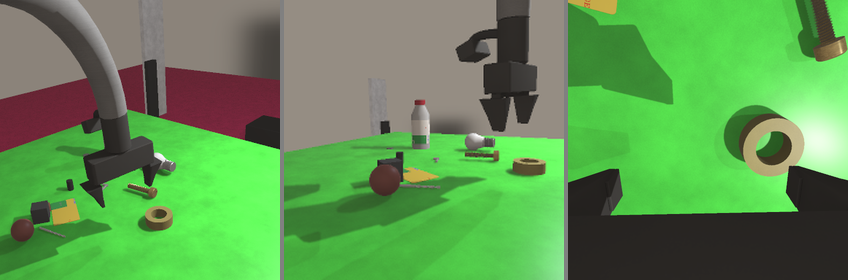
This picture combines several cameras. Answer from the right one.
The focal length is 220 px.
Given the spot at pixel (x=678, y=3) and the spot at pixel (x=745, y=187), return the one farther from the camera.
spot at pixel (x=745, y=187)
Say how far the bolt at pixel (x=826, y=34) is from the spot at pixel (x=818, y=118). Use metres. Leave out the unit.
0.07
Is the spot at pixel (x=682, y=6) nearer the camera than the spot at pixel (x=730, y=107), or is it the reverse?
spot at pixel (x=682, y=6)
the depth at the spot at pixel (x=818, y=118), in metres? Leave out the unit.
0.21
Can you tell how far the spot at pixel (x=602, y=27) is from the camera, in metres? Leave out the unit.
0.17
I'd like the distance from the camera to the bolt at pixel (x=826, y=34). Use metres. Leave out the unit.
0.17
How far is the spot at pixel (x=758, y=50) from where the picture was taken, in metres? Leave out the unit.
0.18
